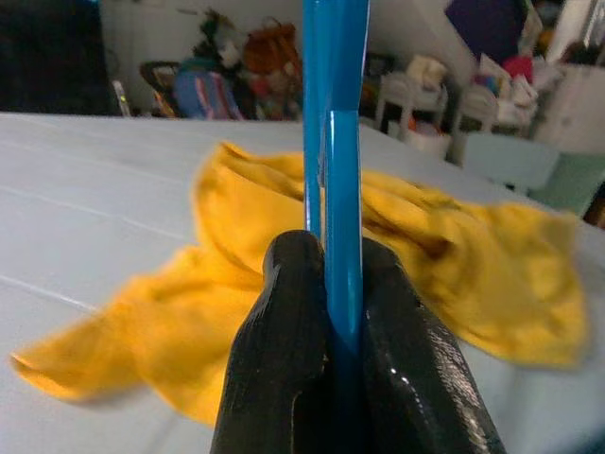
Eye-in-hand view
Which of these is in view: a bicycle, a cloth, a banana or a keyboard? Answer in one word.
Cloth
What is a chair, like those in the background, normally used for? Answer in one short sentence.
It is used for sitting on.
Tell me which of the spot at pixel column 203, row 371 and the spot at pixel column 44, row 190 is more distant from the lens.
The spot at pixel column 44, row 190 is deeper.
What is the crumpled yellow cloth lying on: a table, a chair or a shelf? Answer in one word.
Table
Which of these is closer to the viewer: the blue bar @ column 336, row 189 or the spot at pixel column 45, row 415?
The blue bar @ column 336, row 189, it seems.
